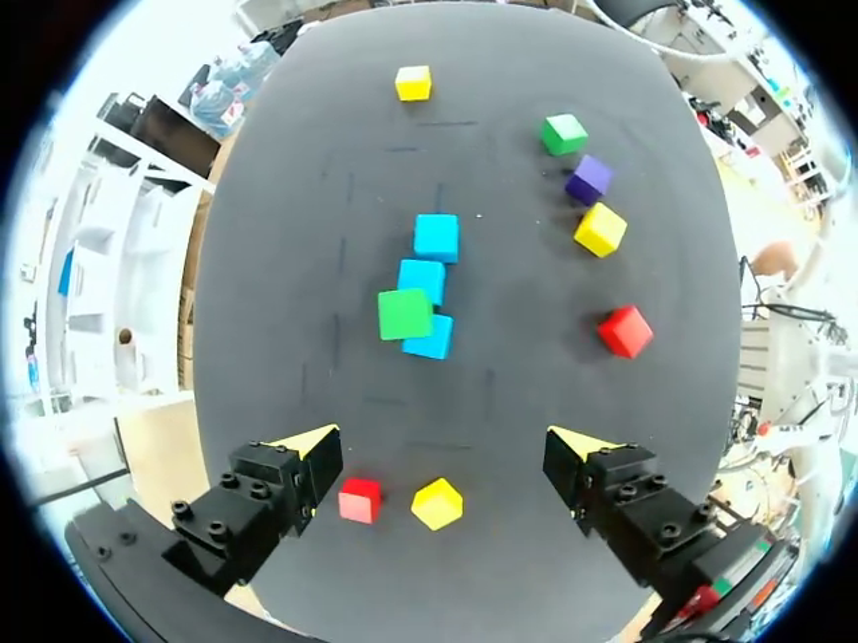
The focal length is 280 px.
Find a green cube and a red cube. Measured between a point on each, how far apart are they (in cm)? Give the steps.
Green cube: at (404, 308), depth ~ 16.7 cm
Red cube: at (626, 331), depth ~ 18.4 cm
Offset in the image plane ~ 16.5 cm
Depth offset = 18.4 - 16.7 = 1.7 cm
Total distance = sqrt(offset in the image plane**2 + depth offset**2) = sqrt(16.5**2 + 1.7**2) = 16.6 cm
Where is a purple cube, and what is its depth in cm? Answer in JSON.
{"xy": [587, 184], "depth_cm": 18.9}
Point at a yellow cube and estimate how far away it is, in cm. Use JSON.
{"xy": [599, 233], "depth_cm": 18.6}
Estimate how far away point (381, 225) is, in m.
0.23
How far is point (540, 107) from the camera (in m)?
0.22
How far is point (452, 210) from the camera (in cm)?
22.5
